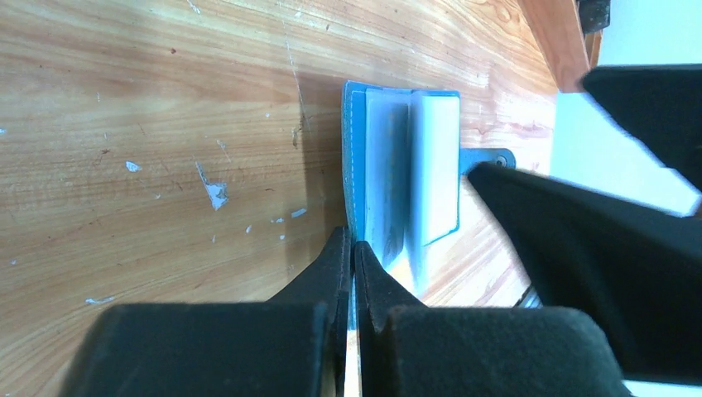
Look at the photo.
Query: Which would the camera see as farther away: the card holder at (389, 157) or pixel (442, 365)?
A. pixel (442, 365)
B. the card holder at (389, 157)
Result: B
Query: I want to know how far the card holder at (389, 157) is from pixel (638, 332).
A. 5.5 centimetres
B. 10.4 centimetres
Result: B
Query: Say the depth of pixel (108, 91).
A. 5.9 centimetres
B. 9.8 centimetres
Result: B
Query: Report the depth value at pixel (253, 127).
A. 13.6 centimetres
B. 9.3 centimetres
Result: A
Query: Let me know the depth of pixel (161, 141).
A. 11.1 centimetres
B. 22.6 centimetres
Result: A
